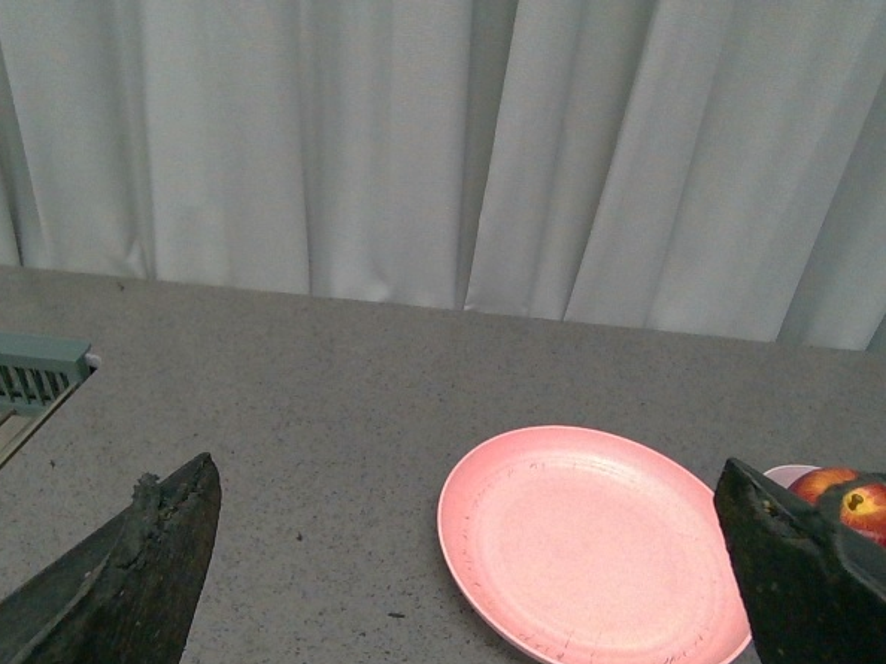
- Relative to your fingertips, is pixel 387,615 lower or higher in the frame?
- Lower
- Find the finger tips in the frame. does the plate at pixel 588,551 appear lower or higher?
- Lower
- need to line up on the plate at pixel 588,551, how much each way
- Right: 0.123 metres, down: 0.269 metres
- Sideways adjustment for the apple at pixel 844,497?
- Right: 0.295 metres
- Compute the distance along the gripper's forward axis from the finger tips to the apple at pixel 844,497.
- 0.231 metres
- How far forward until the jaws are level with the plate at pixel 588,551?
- 0.232 metres
